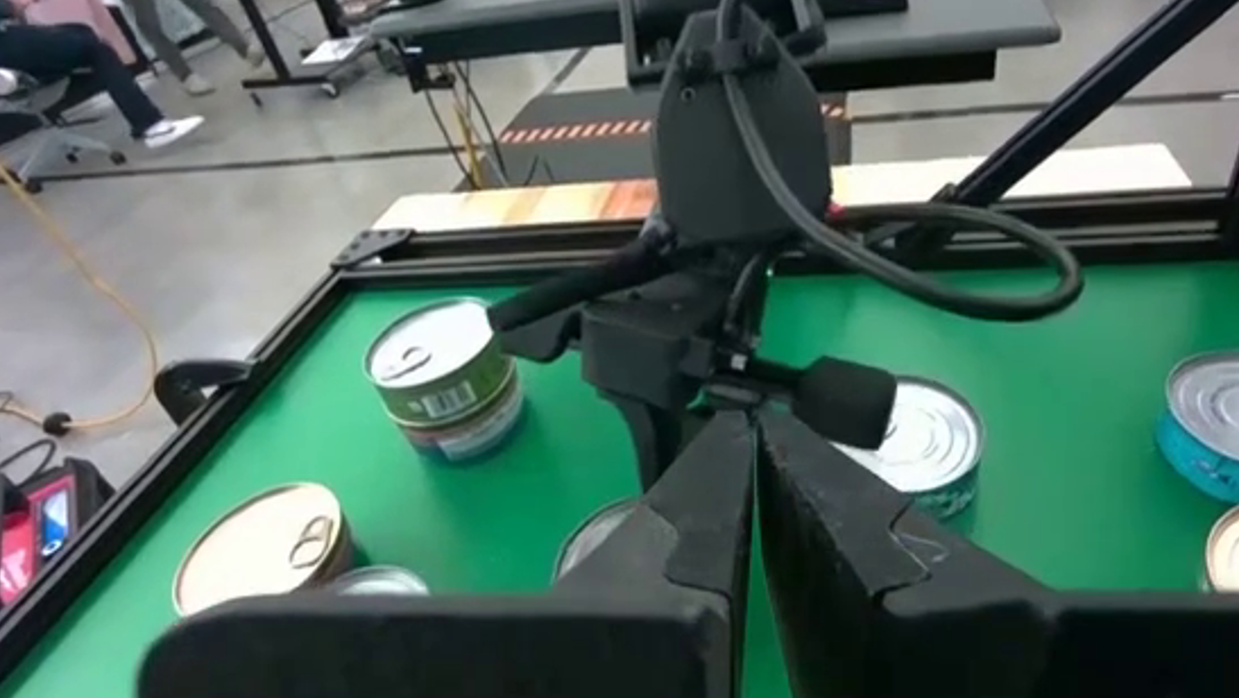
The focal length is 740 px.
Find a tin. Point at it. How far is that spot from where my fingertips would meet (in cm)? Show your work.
Where the fingertips would meet: at (754, 441), depth ≈ 11.0 cm
Tin: at (275, 547), depth ≈ 38.4 cm
Forward = object depth − fingertip depth = 38.4 − 11.0 = 27.4 cm
Right of the fingertips ≈ -22.7 cm
Down from the fingertips ≈ 10.5 cm
Straight-line distance = √(forward² + right² + down²) = √(27.4² + (-22.7)² + 10.5²) = 37.1 cm
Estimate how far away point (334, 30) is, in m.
4.53
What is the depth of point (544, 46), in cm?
86.7
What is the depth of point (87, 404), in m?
2.10
